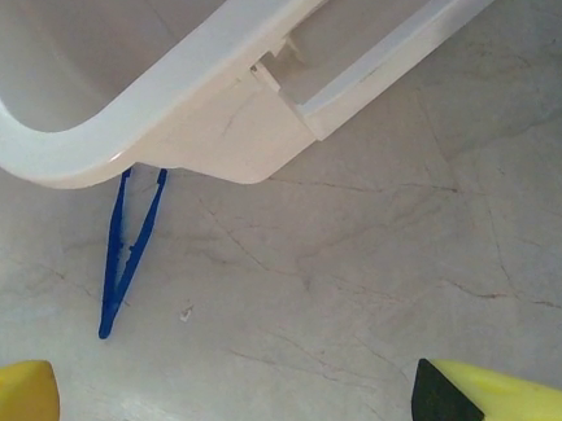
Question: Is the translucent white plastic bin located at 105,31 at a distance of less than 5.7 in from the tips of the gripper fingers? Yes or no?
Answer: No

